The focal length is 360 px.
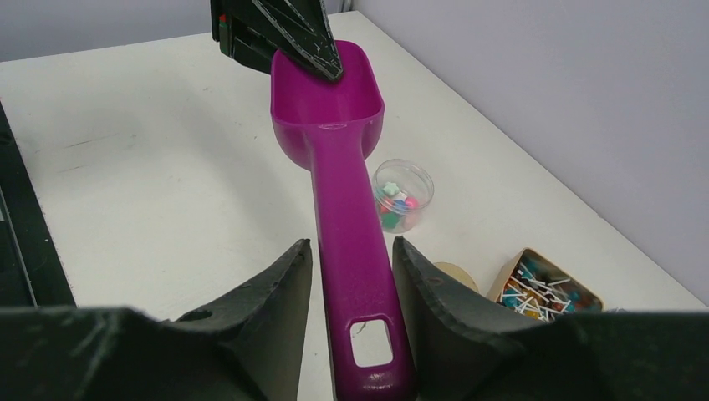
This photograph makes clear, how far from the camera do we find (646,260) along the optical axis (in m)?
0.573

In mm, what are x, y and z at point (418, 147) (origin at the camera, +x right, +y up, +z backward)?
(108, 97, -618)

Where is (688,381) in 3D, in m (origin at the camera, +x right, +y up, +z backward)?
(0.028, -0.015, -0.031)

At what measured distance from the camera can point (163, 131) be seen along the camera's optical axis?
0.521 m

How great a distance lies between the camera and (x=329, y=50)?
23.7 centimetres

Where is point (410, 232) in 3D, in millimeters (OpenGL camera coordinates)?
(77, -40, -507)

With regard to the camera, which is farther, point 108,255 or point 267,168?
point 267,168

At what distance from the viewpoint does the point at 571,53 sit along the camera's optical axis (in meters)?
0.556

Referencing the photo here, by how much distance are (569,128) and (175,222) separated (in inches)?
24.42

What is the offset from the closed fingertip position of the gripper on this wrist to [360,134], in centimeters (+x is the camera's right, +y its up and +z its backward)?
(0.4, 4.8, -1.1)

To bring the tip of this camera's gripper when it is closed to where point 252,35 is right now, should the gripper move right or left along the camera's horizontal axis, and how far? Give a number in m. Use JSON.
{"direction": "left", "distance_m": 0.072}

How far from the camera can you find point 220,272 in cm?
41.2

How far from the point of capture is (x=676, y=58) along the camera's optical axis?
464 millimetres

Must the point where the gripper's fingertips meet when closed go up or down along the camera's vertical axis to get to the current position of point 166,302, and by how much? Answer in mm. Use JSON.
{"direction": "down", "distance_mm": 87}

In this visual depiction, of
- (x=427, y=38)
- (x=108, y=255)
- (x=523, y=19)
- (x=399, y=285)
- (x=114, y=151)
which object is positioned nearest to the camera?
(x=399, y=285)

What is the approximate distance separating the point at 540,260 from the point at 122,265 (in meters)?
0.502

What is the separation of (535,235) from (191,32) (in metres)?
0.748

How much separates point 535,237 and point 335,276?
52.5cm

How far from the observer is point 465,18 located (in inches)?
26.44

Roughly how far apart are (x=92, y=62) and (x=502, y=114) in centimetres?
71.8

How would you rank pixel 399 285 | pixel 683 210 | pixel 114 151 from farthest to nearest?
pixel 683 210 > pixel 114 151 > pixel 399 285

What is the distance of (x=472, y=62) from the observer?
2.280ft

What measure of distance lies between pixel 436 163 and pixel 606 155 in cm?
26.8

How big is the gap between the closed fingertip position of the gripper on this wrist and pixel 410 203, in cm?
37.2

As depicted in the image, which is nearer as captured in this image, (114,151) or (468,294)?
(468,294)

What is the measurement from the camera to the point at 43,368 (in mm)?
31

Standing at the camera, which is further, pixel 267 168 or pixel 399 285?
pixel 267 168
